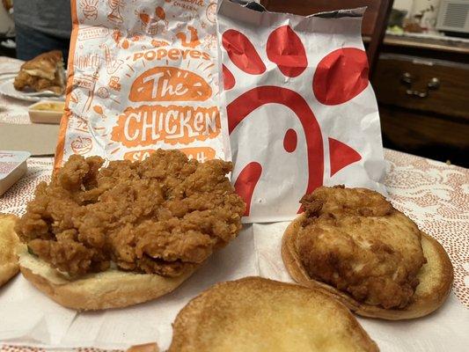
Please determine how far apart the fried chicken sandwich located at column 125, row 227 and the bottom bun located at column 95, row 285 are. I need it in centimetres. Somewhere around 3.7 centimetres.
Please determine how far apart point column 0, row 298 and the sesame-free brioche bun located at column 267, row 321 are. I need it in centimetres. Somewhere around 15.4 centimetres.
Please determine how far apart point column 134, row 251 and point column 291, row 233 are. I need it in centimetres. Somewhere around 11.4 centimetres.
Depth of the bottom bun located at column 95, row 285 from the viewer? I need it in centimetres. Close to 33.5 centimetres.
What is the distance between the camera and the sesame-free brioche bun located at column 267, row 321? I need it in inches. About 12.6 inches.
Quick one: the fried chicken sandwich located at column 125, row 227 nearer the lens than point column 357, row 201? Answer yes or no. yes
